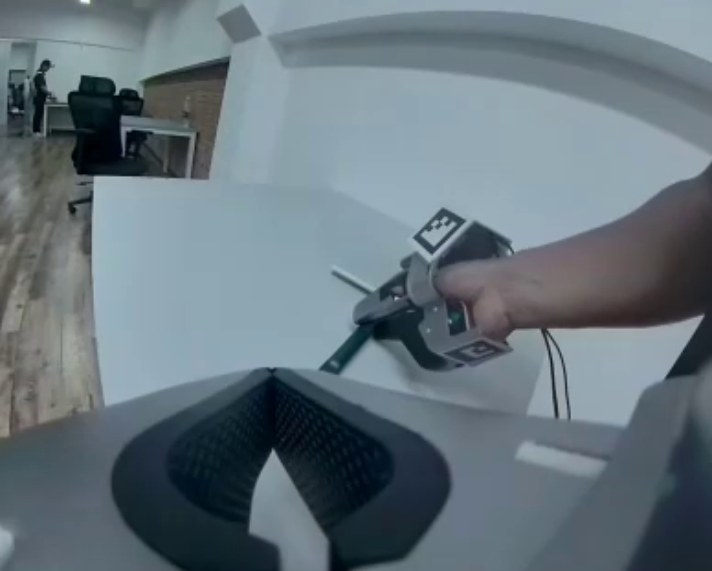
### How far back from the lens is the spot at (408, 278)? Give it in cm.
30.8 cm from the camera.

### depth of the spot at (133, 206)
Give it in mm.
Close to 457 mm.

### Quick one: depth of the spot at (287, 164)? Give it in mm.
Approximately 1446 mm.

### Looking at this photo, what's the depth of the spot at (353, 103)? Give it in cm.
111.1 cm or so.

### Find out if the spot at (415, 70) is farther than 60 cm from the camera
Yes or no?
Yes.

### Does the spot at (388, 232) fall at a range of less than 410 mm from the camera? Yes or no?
No.

